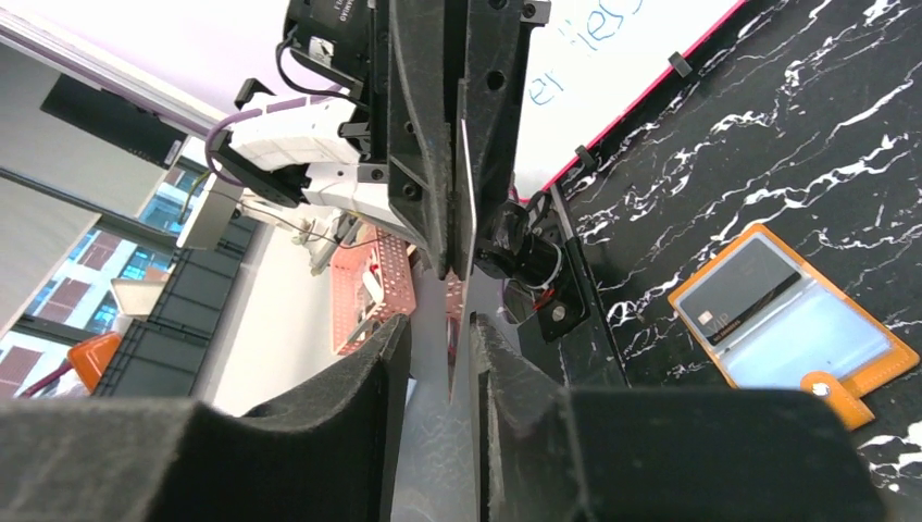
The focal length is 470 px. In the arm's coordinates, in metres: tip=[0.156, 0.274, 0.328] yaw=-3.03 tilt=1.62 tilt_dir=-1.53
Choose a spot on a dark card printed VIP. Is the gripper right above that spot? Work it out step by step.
Dark card printed VIP: pixel (737, 288)
Spot straight below the gripper: (853, 511)
Offset right in the picture ≈ 0.011 m, after correcting for the viewing angle (in raw pixels, the point is left of the landing spot)
Offset up in the picture ≈ 0.168 m
Picture right, in the arm's axes = (cos(yaw), sin(yaw)) = (cos(-3.03), sin(-3.03)) = (-0.994, -0.111)
Picture up, in the arm's axes = (-sin(yaw), cos(yaw)) = (0.111, -0.994)
Move = offset right × picture right + offset up × picture up = 0.011 × (-0.994, -0.111) + 0.168 × (0.111, -0.994) = (0.008, -0.168) m
Goal = tip + move = (0.156, 0.274) + (0.008, -0.168) = (0.164, 0.106) m
Length of the move = √(0.008² + (-0.168)²) = 0.168 m
Lined up (within 0.02 m)? 0.168 ≥ 0.02, so no
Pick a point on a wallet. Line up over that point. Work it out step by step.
Wallet: pixel (785, 334)
Spot straight below the gripper: (853, 511)
Offset right in the picture ≈ 0.023 m, after correcting for the viewing angle (in raw pixels, the point is left of the landing spot)
Offset up in the picture ≈ 0.114 m
Picture right, in the arm's axes = (cos(yaw), sin(yaw)) = (cos(-3.03), sin(-3.03)) = (-0.994, -0.111)
Picture up, in the arm's axes = (-sin(yaw), cos(yaw)) = (0.111, -0.994)
Move = offset right × picture right + offset up × picture up = 0.023 × (-0.994, -0.111) + 0.114 × (0.111, -0.994) = (-0.010, -0.116) m
Goal = tip + move = (0.156, 0.274) + (-0.010, -0.116) = (0.146, 0.158) m
Length of the move = √((-0.010)² + (-0.116)²) = 0.116 m
Lined up already (within 0.02 m)? 0.116 ≥ 0.02, so no
